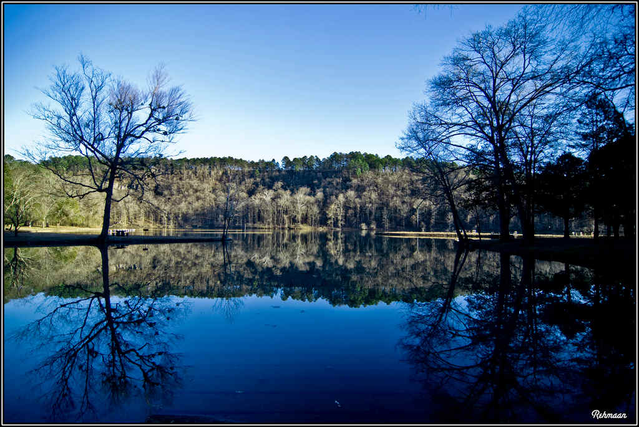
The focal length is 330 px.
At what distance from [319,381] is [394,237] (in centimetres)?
4233

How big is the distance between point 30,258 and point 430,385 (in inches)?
803

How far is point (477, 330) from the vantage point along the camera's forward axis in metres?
5.61

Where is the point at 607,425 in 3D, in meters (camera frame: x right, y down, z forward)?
(2.63, 1.94, 3.00)

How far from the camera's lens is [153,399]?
3.41 metres

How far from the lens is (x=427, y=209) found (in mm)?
75188

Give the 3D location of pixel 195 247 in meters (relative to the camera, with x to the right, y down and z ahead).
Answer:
(-9.07, 2.45, 23.91)

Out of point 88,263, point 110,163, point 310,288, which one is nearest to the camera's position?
point 310,288

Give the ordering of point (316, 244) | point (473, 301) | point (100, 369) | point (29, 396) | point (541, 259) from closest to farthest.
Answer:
1. point (29, 396)
2. point (100, 369)
3. point (473, 301)
4. point (541, 259)
5. point (316, 244)

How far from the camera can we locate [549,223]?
70562mm

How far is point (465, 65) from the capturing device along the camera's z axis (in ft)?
71.7

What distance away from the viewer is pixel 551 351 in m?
4.53

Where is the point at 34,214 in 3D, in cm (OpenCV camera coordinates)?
(-3528, 15, 4056)

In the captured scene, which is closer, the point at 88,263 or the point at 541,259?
the point at 88,263

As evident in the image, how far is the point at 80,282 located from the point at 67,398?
327 inches

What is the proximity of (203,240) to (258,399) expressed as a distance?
2795 centimetres

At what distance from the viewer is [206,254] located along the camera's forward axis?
18.9m

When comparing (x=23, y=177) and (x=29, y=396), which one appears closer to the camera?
(x=29, y=396)

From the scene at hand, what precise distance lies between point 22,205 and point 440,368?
4383cm

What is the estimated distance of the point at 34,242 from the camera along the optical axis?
830 inches

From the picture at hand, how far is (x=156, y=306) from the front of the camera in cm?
747

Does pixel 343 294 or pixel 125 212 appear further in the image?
pixel 125 212

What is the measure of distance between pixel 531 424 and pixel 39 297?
409 inches
